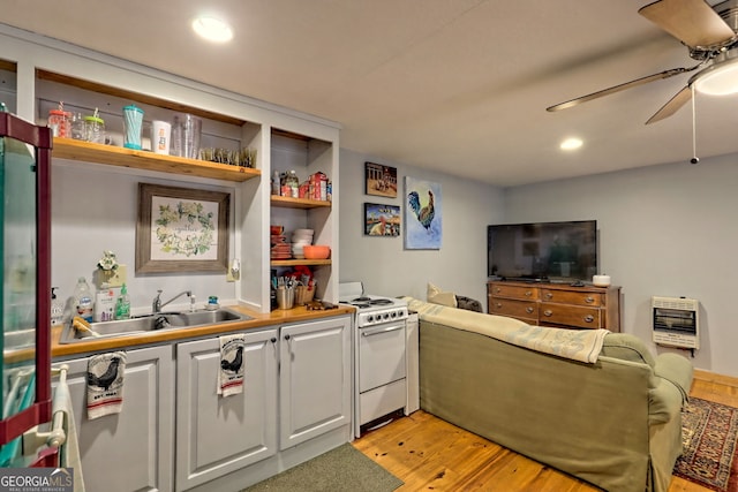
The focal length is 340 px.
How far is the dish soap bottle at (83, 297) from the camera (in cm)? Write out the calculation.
Edges: (85, 277), (85, 320)
Actual size ≈ 23.6 cm
Size in pixels = 320 - 277 = 43 px
Distance from the camera = focal length · actual size / size in pixels = 340 · 23.6 / 43 = 186.6 cm
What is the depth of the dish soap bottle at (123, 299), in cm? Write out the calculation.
Edges: (122, 284), (122, 319)
Actual size ≈ 20.7 cm
Size in pixels = 319 - 284 = 35 px
Distance from the camera = focal length · actual size / size in pixels = 340 · 20.7 / 35 = 201.1 cm
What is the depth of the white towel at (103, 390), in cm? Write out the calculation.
Edges: (105, 353), (105, 416)
Actual size ≈ 27.5 cm
Size in pixels = 416 - 353 = 63 px
Distance from the camera = focal length · actual size / size in pixels = 340 · 27.5 / 63 = 148.4 cm
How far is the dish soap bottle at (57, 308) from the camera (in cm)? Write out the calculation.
Edges: (58, 287), (56, 324)
Actual size ≈ 20.0 cm
Size in pixels = √((58 - 56)² + (324 - 287)²) = 37 px
Distance from the camera = focal length · actual size / size in pixels = 340 · 20.0 / 37 = 183.8 cm
